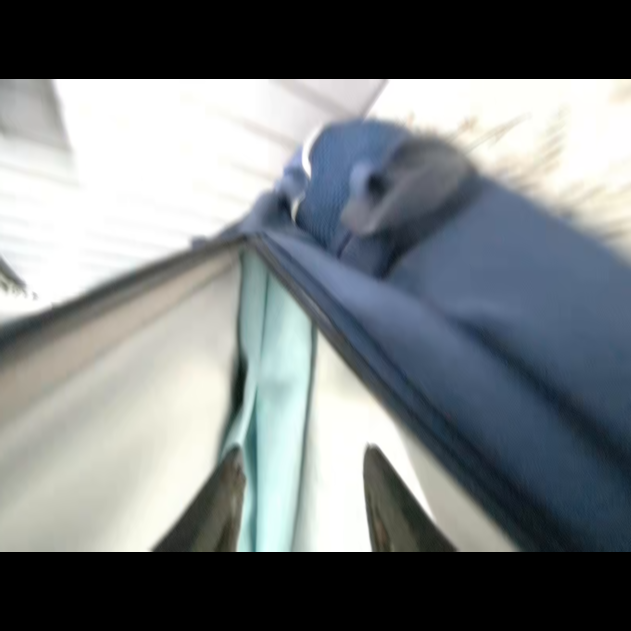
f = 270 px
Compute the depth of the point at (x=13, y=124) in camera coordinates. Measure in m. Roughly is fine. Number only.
0.26
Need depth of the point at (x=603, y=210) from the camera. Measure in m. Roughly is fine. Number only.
0.12
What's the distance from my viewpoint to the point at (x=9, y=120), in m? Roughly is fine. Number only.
0.26
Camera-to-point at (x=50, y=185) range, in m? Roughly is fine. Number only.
0.34
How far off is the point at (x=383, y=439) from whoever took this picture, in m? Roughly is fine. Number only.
0.16
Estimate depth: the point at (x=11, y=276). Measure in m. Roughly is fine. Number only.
0.51
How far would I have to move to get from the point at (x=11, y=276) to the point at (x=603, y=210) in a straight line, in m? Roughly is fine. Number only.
0.84
